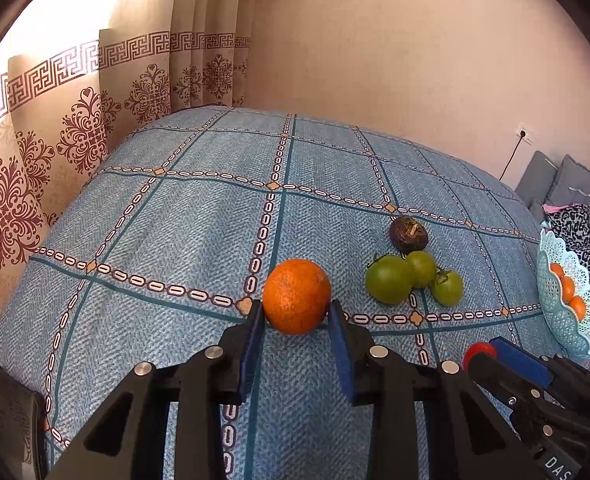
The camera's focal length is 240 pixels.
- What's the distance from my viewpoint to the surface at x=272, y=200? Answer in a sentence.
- The depth is 218mm.
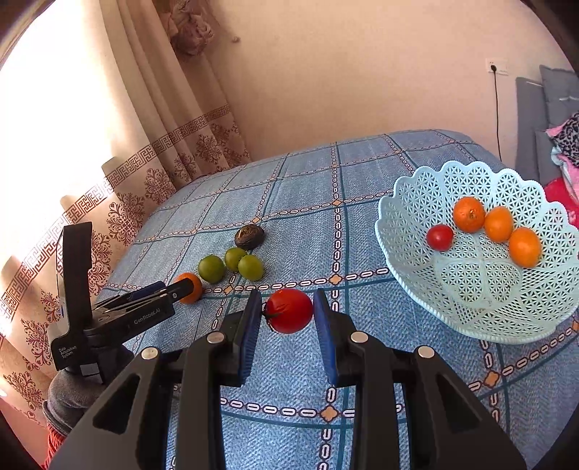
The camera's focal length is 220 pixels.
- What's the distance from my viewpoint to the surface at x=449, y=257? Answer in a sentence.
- The depth is 173mm.
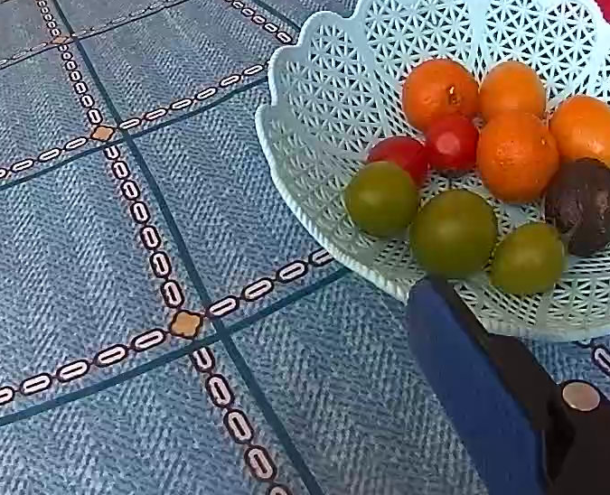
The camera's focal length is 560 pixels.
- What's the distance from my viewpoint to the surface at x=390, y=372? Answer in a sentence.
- The depth is 201mm.
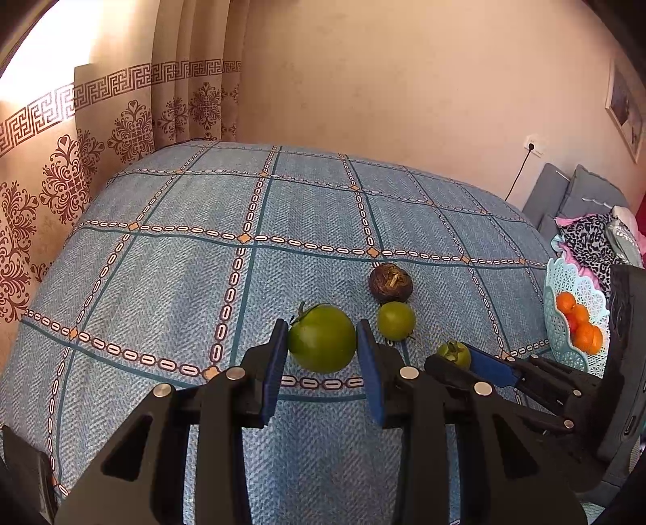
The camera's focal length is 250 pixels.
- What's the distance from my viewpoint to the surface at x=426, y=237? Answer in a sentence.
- The depth is 281mm.
